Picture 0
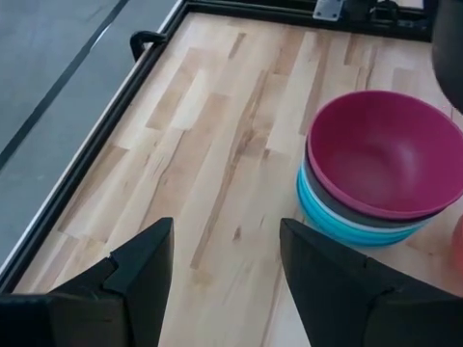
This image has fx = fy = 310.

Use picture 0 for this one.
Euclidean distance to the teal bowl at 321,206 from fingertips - 258mm
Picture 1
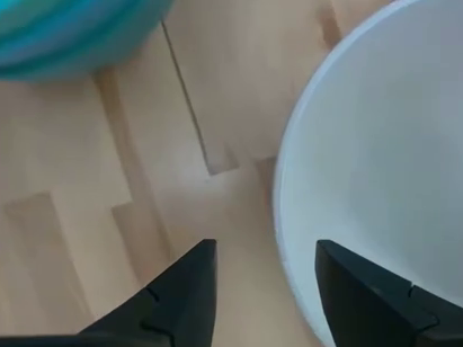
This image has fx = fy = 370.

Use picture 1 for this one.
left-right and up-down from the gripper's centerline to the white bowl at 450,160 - Right 95mm / up 6mm
